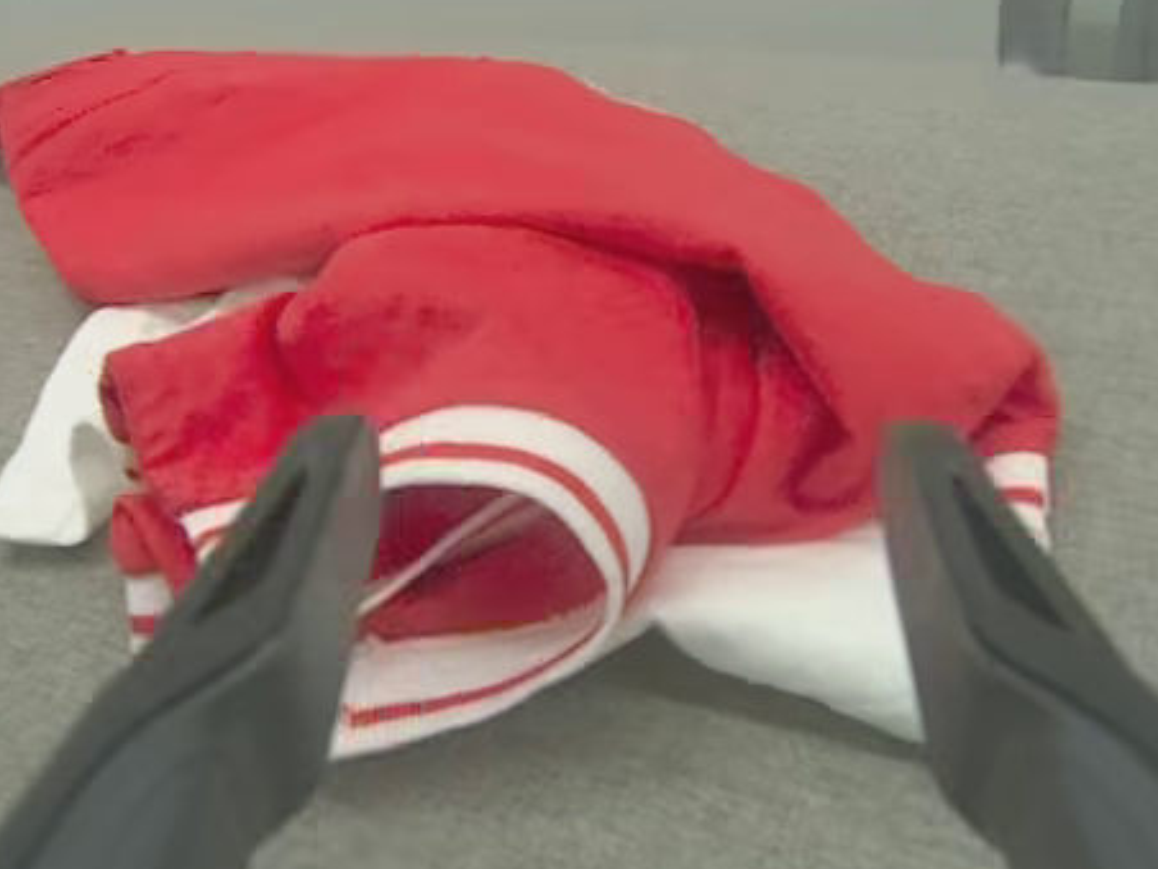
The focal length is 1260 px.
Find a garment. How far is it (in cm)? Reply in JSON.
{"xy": [452, 247], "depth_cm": 22.2}
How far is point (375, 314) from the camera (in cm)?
21.6
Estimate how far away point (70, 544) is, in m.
0.252
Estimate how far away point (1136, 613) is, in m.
0.209
